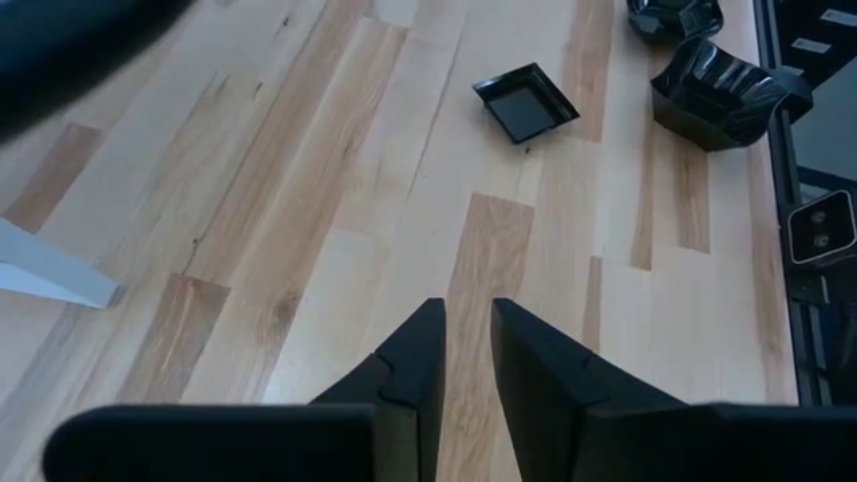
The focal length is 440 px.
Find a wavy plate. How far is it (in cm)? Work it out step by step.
Pixel: (725, 91)
Endpoints: (705, 150), (744, 62)
Size in the image = √((744 - 705)² + (150 - 62)²) = 96 px
Physical size ≈ 7.5 cm
Depth = focal length × physical size / size in the image = 440 × 7.5 / 96 = 34.4 cm
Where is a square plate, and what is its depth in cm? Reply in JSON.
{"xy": [526, 103], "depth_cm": 34.7}
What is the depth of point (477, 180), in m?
0.319
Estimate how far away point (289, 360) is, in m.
0.255
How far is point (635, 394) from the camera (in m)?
0.061
